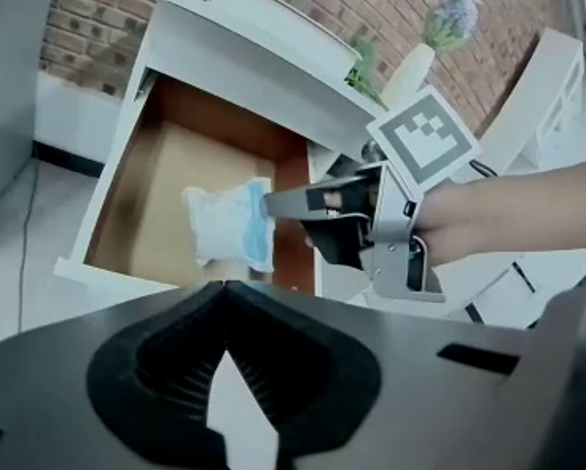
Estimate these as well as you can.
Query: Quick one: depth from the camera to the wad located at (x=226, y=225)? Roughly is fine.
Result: 0.26 m.
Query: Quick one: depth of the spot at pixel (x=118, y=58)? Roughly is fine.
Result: 0.48 m.
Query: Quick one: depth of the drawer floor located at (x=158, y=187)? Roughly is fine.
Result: 0.31 m.
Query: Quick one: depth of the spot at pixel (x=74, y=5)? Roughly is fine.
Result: 0.29 m.
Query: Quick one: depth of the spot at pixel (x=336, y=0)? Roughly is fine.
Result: 0.59 m.
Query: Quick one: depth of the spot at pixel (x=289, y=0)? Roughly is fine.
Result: 0.55 m.
